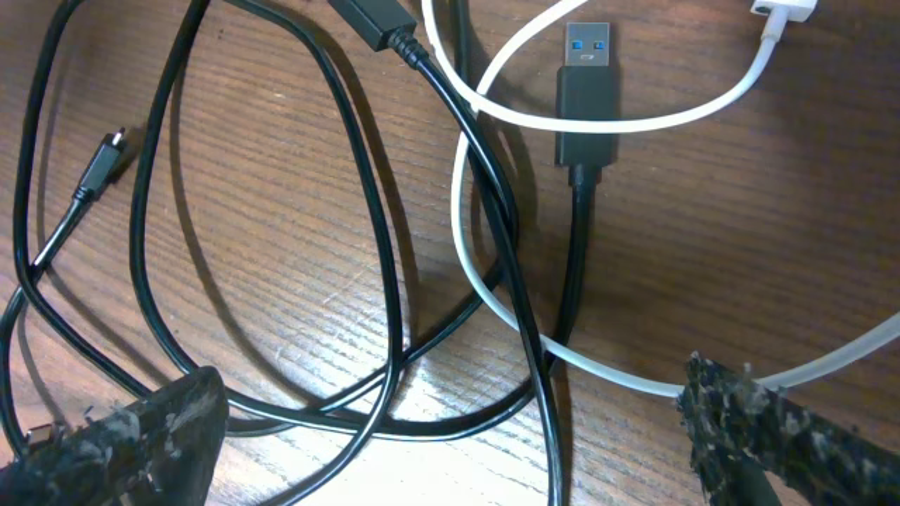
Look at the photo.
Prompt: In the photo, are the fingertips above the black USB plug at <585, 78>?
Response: no

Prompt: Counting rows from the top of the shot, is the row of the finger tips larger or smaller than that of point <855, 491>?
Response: smaller

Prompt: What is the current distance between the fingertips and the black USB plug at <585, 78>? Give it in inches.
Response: 3.8

